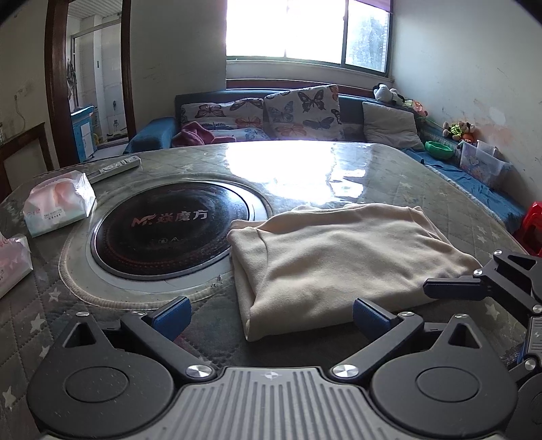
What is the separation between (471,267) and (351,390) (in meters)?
0.29

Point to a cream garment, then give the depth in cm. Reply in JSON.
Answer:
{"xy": [342, 260], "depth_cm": 23.4}

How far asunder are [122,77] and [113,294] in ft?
6.80

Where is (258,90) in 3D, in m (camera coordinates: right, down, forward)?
(-0.113, -1.155, 1.732)

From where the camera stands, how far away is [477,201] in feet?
3.83

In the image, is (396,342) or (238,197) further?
(238,197)

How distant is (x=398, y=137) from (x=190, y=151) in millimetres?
1953

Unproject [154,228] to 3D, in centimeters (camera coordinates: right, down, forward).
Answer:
(-15.7, -1.2, 30.9)

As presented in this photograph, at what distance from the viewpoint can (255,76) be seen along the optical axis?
219.1 centimetres

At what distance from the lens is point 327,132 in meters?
1.81

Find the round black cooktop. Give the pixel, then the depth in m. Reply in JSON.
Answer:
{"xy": [169, 226], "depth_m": 0.314}

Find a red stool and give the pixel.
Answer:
(532, 226)

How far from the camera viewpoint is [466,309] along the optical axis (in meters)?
0.21

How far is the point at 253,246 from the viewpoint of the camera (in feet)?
0.82

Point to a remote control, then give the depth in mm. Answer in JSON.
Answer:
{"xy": [115, 167], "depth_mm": 447}

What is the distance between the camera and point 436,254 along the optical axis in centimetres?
24.2

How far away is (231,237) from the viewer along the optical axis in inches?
10.25

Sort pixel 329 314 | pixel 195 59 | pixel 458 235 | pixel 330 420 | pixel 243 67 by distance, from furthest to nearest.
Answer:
pixel 243 67, pixel 195 59, pixel 458 235, pixel 329 314, pixel 330 420

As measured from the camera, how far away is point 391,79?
2.45m

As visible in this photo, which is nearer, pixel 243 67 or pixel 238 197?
pixel 238 197

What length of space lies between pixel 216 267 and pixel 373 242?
169mm
